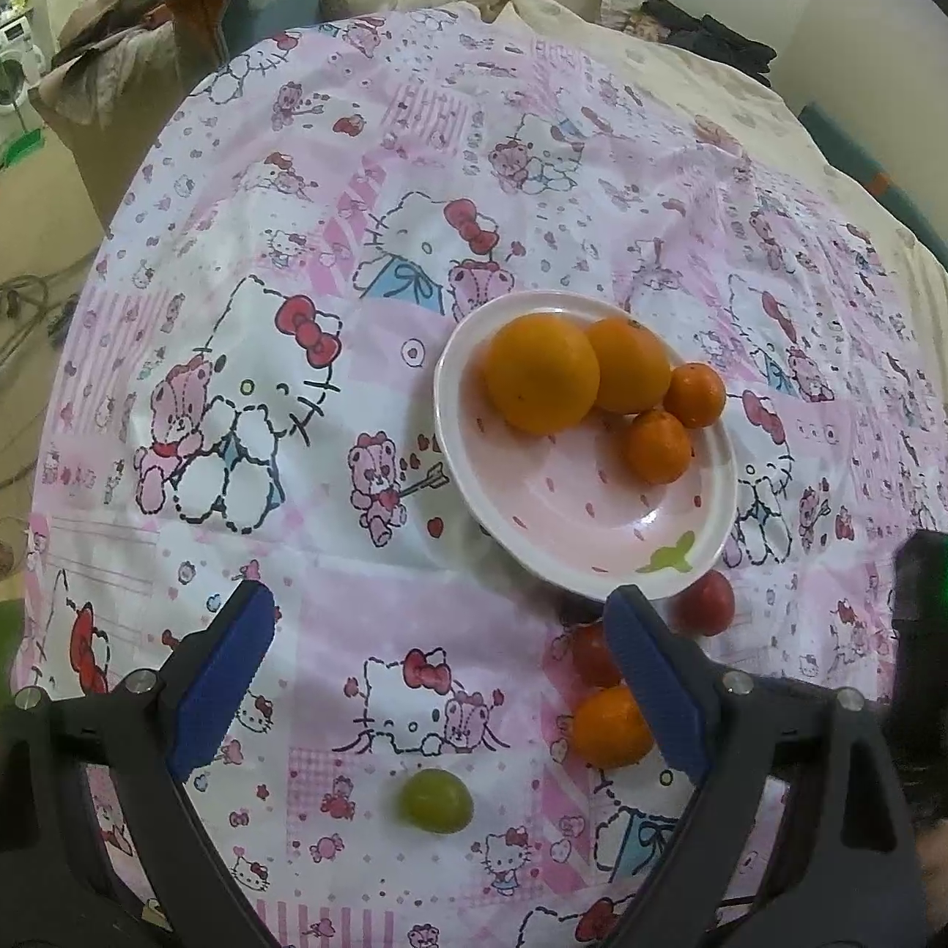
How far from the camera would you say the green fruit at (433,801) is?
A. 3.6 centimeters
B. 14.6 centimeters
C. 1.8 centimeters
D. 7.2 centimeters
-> B
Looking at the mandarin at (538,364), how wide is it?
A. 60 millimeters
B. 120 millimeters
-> A
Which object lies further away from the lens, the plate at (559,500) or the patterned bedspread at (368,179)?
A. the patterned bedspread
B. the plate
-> A
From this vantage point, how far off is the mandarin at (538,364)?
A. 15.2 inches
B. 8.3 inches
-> B
